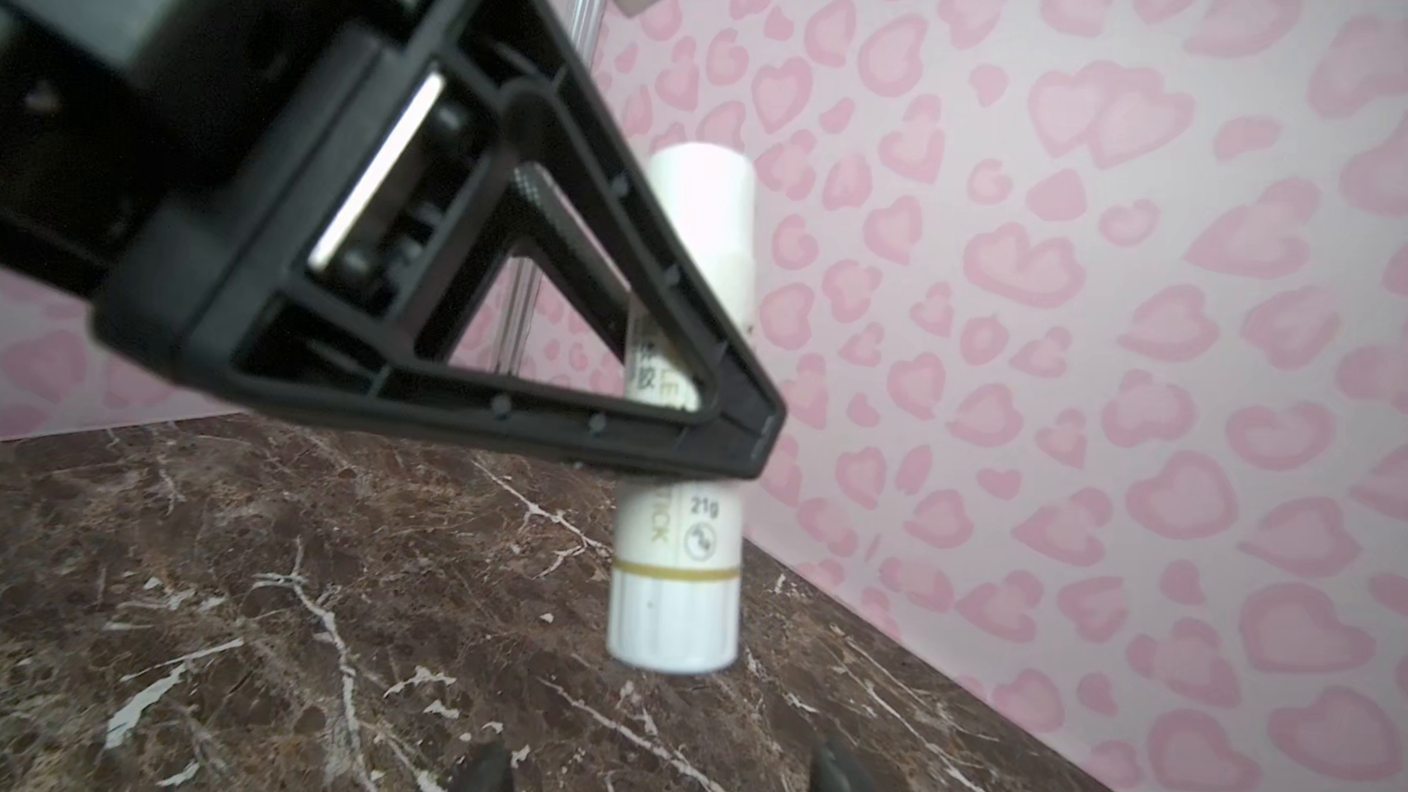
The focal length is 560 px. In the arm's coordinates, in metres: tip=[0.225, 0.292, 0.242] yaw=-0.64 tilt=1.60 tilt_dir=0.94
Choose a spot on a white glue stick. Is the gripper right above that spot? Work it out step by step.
White glue stick: at (677, 522)
Going straight down, the gripper lands at: (653, 729)
Error right in the picture ~ -0.005 m (measured in the arm's xy plane; from this camera angle, the point appears right of the landing spot)
Error up in the picture ~ 0.015 m
Picture right, in the arm's axes = (cos(yaw), sin(yaw)) = (cos(-0.64), sin(-0.64)) = (0.802, -0.597)
Picture up, in the arm's axes = (-sin(yaw), cos(yaw)) = (0.597, 0.802)
Move = error right * picture right + error up * picture up = -0.005 * (0.802, -0.597) + 0.015 * (0.597, 0.802) = (0.005, 0.015) m
Goal = tip + move = (0.225, 0.292) + (0.005, 0.015) = (0.230, 0.307) m
Length of the move = sqrt(0.005**2 + 0.015**2) = 0.016 m
Lined up (within 0.02 m)? 0.016 < 0.02, so yes
